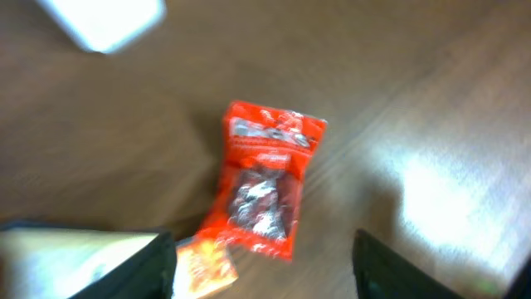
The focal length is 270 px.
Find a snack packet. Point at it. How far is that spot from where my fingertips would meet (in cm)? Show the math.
Where the fingertips would meet: at (263, 245), depth ≈ 9.5 cm
Snack packet: at (274, 136), depth ≈ 29.2 cm
Forward = object depth − fingertip depth = 29.2 − 9.5 = 19.7 cm
Right of the fingertips ≈ 1.0 cm
Down from the fingertips ≈ -4.8 cm
Total distance = √(forward² + right² + down²) = √(19.7² + 1.0² + (-4.8)²) = 20.3 cm
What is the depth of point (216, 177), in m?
0.31
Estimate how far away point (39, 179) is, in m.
0.27
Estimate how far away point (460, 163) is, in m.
0.39
